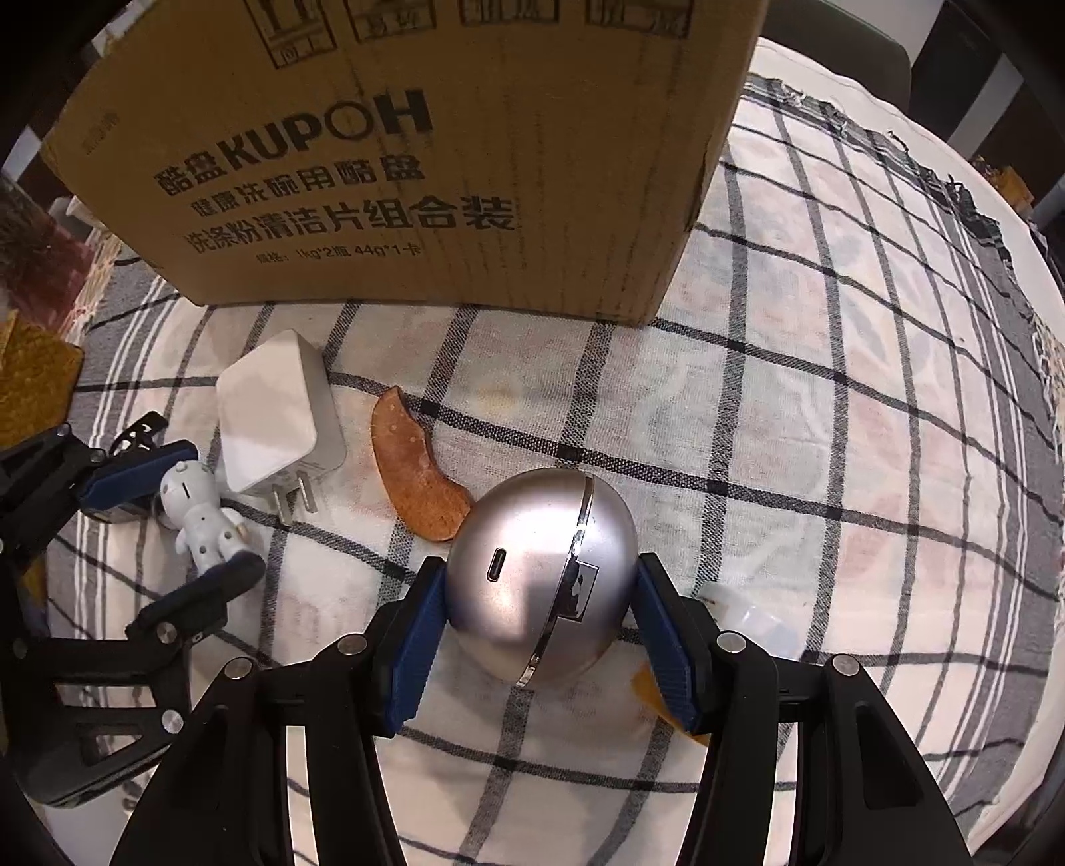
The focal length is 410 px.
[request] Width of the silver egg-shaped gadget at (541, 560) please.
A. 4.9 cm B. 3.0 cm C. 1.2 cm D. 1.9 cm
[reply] A.
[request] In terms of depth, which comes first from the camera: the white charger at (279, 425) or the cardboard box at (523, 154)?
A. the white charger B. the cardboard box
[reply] B.
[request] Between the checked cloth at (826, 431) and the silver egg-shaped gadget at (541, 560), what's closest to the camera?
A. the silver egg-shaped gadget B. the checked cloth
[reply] A.
